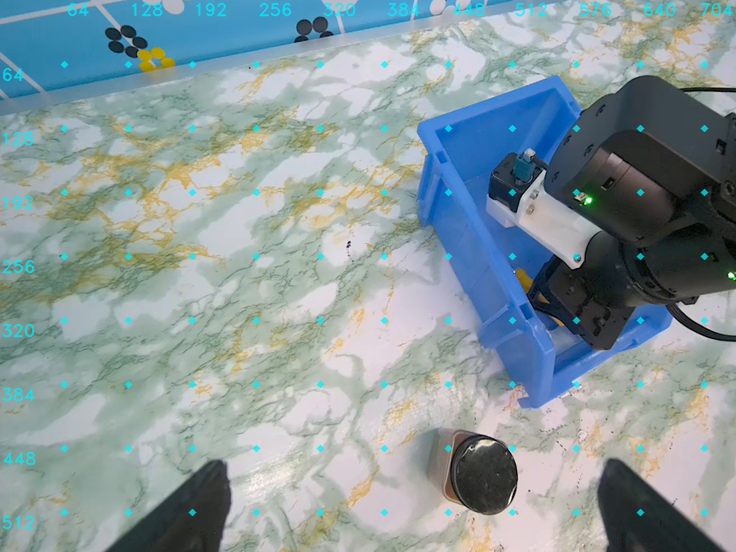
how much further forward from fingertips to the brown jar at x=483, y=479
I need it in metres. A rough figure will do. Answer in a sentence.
The remaining forward travel before the fingers are even with the brown jar at x=483, y=479 is 0.10m.
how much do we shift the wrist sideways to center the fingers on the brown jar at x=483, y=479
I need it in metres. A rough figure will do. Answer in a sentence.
The lateral shift required before the jaws line up with the brown jar at x=483, y=479 is 0.05m to the right.
